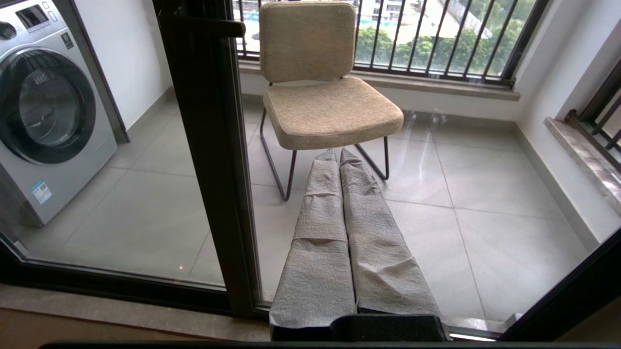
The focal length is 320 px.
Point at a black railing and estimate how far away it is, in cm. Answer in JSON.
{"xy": [443, 39], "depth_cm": 189.3}
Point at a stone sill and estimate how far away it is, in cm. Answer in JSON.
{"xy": [602, 173], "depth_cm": 134.9}
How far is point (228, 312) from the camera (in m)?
1.16
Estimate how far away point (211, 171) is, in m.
0.65
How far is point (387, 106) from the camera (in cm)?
153.1
